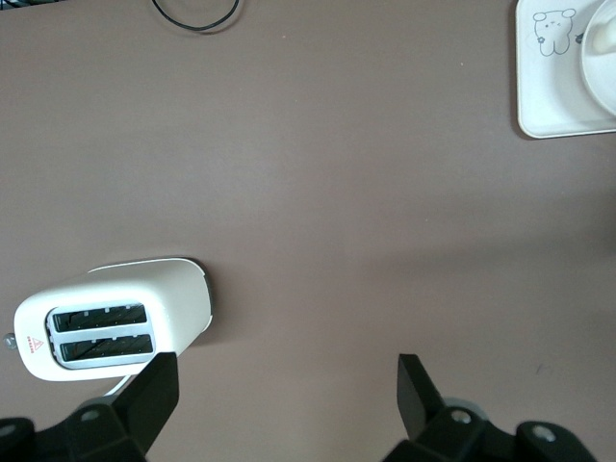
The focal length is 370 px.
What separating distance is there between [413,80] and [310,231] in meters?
0.285

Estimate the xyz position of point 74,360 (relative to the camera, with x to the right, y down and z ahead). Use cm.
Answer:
(-32.0, 16.9, 50.0)

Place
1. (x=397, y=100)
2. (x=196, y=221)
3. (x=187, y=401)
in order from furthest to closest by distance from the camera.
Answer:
(x=187, y=401) > (x=196, y=221) > (x=397, y=100)

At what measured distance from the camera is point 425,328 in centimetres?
62.3

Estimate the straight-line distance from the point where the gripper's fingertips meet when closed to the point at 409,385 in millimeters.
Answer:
57

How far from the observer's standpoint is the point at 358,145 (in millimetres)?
591

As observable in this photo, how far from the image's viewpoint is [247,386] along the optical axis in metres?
0.653

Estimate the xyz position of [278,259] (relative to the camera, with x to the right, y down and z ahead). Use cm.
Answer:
(-5.4, 4.0, 62.1)

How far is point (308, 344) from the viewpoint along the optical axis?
0.637 metres

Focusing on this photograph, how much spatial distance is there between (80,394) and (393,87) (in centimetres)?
76.0

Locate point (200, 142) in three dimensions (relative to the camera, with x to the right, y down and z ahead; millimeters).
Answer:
(-179, -149, 603)

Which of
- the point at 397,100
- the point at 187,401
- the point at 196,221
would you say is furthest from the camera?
the point at 187,401

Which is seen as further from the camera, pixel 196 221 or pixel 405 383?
pixel 196 221

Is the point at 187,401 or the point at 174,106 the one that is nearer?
the point at 174,106

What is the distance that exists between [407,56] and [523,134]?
0.217m

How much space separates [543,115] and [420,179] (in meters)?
0.209

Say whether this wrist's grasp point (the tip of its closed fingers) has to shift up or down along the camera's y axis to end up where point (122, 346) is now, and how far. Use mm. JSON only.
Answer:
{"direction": "down", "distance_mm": 95}

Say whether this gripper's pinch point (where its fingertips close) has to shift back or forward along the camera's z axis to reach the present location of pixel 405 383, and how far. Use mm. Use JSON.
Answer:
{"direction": "back", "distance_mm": 26}

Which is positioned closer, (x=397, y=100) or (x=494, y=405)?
(x=397, y=100)

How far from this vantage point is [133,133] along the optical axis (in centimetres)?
60.7

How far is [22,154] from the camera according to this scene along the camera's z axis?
2.034 ft

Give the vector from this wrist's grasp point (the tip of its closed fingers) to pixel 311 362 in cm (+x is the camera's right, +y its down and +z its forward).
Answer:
(1.1, 15.7, 47.7)

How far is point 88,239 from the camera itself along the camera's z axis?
0.633 m

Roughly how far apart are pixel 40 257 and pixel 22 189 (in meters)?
0.120

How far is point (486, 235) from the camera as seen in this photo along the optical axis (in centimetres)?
59.9

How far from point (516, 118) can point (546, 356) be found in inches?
15.48

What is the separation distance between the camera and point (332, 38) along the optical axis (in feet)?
1.877
